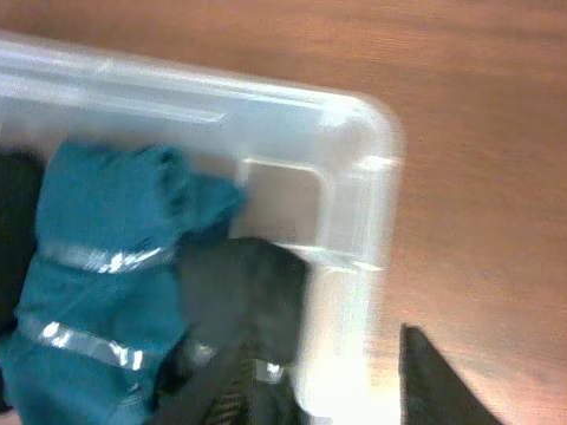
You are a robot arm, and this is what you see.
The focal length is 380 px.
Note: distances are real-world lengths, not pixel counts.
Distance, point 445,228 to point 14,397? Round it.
35 cm
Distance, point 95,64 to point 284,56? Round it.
18 cm
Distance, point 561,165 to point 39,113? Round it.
45 cm
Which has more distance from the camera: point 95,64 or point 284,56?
Point 284,56
